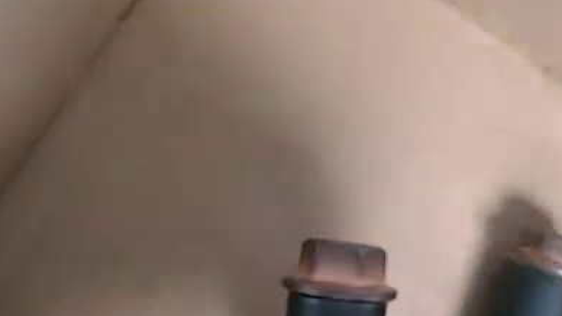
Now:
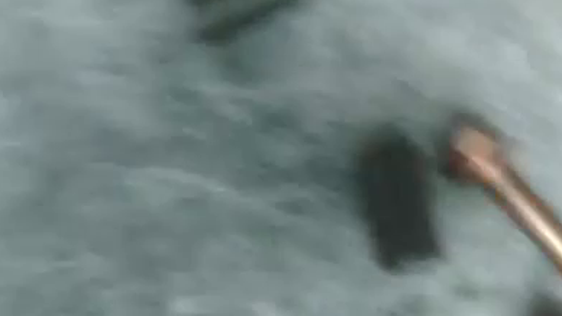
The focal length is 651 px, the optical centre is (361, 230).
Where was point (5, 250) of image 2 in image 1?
out of view
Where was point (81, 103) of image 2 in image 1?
out of view
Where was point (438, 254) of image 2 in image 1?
out of view
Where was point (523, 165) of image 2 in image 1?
out of view
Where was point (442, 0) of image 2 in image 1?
out of view
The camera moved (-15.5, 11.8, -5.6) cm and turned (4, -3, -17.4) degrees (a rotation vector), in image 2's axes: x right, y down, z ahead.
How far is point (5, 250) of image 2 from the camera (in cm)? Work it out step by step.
In image 1: out of view, so can't triangulate
Estimated depth ≈ 17.5 cm
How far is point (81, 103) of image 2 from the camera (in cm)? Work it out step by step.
In image 1: out of view, so can't triangulate
Estimated depth ≈ 18.3 cm
